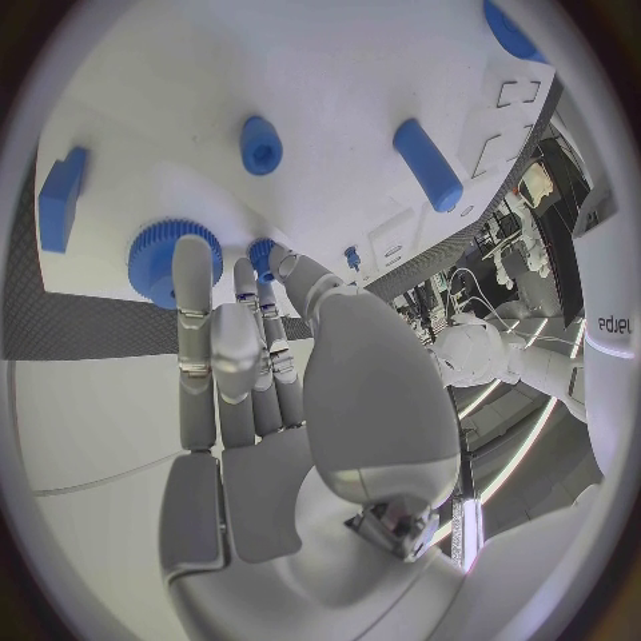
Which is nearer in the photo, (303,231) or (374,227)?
(303,231)

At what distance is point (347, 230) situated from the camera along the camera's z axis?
0.155 metres

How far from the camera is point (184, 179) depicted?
6.1 centimetres

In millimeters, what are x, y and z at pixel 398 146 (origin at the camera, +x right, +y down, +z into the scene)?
(42, -70, 68)

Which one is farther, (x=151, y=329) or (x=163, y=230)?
(x=151, y=329)

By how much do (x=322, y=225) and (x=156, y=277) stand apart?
115mm

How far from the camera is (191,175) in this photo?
6.1 centimetres

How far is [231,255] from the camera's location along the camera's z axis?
12.3 centimetres

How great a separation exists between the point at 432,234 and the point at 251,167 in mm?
277

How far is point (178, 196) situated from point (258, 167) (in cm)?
5.2

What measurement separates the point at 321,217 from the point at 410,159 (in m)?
0.069

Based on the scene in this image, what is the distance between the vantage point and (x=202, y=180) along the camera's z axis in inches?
2.59

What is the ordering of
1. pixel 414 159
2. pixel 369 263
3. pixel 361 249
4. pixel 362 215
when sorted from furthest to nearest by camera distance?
pixel 369 263
pixel 361 249
pixel 362 215
pixel 414 159

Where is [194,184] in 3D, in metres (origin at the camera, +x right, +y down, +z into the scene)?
(-0.057, -0.052, 0.065)

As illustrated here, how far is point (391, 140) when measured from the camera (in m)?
0.071

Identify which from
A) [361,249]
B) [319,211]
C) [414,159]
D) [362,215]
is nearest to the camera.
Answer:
[414,159]

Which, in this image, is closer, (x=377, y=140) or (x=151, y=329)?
(x=377, y=140)

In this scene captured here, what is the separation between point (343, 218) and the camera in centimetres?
13.5

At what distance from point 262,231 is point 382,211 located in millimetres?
108

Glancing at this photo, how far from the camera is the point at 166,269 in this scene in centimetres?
7.8

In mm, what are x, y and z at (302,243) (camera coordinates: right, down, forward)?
(-10, -50, 141)

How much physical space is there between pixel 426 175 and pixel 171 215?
4.99 inches

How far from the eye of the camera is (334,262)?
0.200 metres
